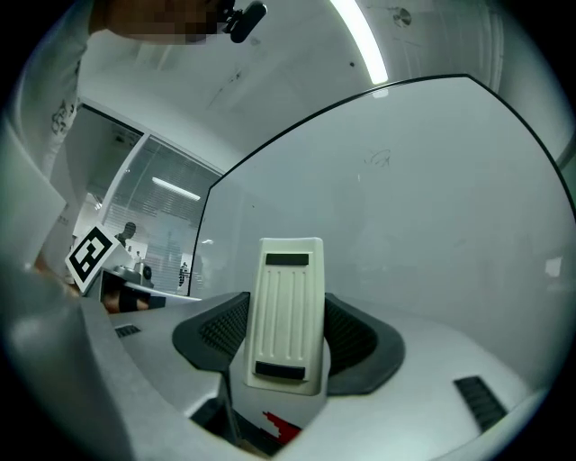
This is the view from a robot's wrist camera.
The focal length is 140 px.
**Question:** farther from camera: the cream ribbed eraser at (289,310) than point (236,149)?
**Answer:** No.

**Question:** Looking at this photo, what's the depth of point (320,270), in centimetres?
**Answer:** I'd say 8.9 centimetres.

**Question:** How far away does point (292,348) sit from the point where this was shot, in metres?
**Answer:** Roughly 0.070 metres.

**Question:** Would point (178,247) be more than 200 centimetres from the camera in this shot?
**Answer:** No.

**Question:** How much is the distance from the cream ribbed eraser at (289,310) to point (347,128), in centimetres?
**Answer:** Approximately 38.0 centimetres.

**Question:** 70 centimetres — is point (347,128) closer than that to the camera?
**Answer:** Yes.

